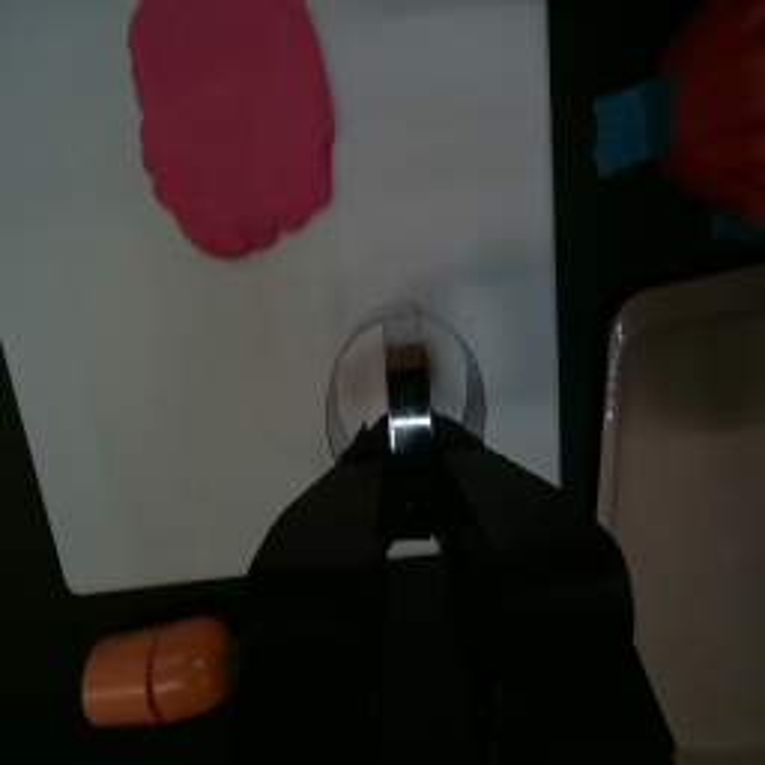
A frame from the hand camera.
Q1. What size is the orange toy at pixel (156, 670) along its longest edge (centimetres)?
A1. About 7.8 centimetres.

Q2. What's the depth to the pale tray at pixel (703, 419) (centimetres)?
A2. About 22.6 centimetres.

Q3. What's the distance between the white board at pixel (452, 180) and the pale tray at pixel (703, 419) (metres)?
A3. About 0.151 metres.

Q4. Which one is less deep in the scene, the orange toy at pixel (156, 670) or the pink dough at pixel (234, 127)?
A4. The pink dough.

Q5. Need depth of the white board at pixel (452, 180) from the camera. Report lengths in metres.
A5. About 0.205 metres.

